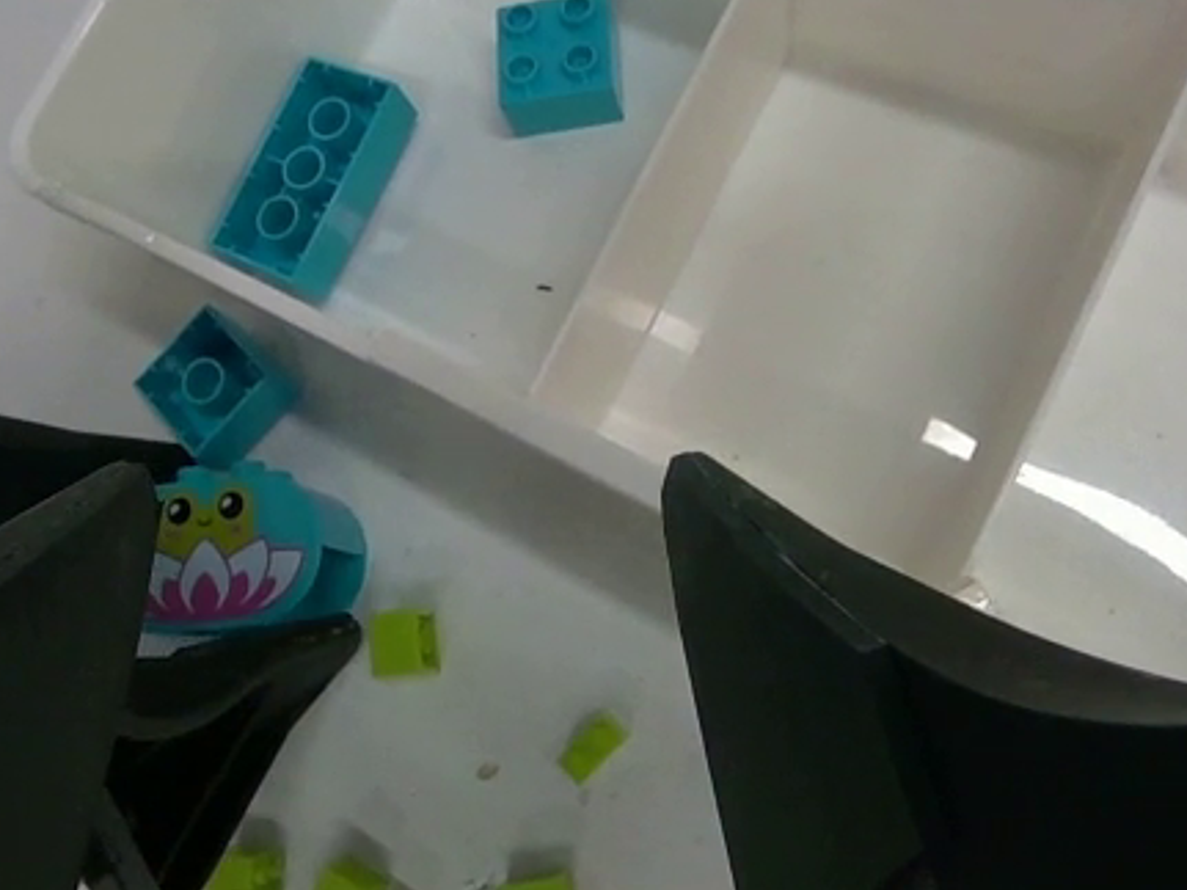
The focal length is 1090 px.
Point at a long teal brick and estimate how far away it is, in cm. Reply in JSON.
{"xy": [309, 177], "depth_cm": 31.7}
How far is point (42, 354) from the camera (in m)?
0.34
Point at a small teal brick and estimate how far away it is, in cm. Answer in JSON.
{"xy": [557, 59], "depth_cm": 29.2}
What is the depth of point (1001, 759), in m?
0.06
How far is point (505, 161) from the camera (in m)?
0.31
